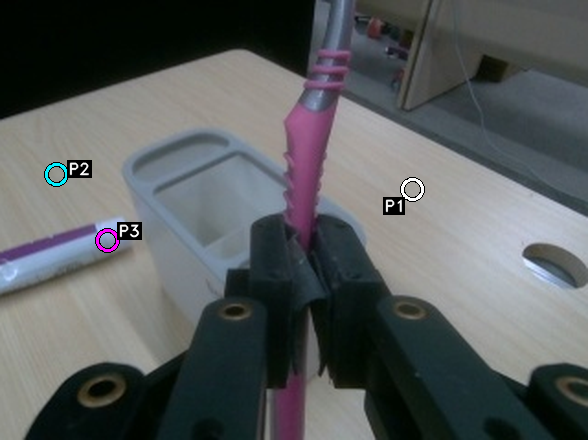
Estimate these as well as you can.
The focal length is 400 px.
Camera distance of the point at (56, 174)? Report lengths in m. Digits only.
0.399
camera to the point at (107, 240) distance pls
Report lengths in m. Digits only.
0.313
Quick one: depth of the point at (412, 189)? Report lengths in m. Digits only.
0.418
